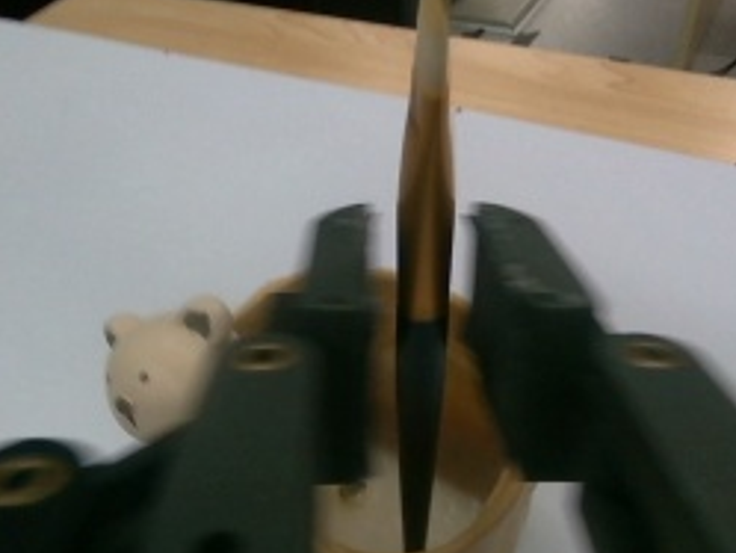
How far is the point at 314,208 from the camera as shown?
291mm

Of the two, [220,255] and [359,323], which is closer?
[359,323]

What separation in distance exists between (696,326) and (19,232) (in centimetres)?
29.5

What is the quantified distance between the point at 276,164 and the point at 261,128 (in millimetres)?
33

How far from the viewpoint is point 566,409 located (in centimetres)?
8.2

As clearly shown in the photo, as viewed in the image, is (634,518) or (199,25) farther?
(199,25)

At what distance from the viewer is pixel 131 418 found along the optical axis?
0.114m

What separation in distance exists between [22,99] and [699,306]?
0.387 meters

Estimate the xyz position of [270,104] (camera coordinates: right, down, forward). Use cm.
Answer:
(-5.3, -9.3, 35.3)

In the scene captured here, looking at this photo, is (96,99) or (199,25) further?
(199,25)

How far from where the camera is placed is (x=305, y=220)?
11.22 inches

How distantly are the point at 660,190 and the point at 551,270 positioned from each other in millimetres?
208

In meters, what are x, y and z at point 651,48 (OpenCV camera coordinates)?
(0.703, -0.563, 1.570)

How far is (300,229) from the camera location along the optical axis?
282 mm

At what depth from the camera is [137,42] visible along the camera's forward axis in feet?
1.538

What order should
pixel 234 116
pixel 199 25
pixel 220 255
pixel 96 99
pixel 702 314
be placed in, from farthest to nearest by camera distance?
pixel 199 25
pixel 96 99
pixel 234 116
pixel 220 255
pixel 702 314

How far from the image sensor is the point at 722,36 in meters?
1.560

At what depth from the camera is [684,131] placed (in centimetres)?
32.1

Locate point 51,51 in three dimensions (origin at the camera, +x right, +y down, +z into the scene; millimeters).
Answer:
(-209, -149, 431)

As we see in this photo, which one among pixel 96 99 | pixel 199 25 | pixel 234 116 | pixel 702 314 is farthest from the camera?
pixel 199 25

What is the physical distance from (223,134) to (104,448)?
0.179 metres

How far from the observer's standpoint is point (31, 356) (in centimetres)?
25.4

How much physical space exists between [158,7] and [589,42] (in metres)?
1.396
